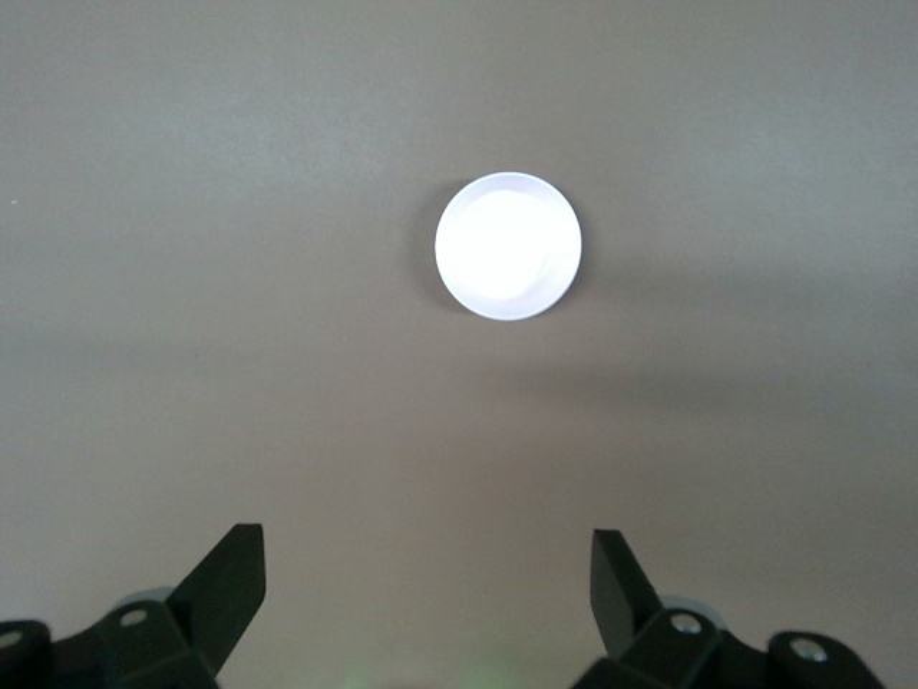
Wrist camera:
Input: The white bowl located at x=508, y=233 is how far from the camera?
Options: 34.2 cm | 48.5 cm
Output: 48.5 cm
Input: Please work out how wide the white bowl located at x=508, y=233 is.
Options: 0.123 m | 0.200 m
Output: 0.123 m
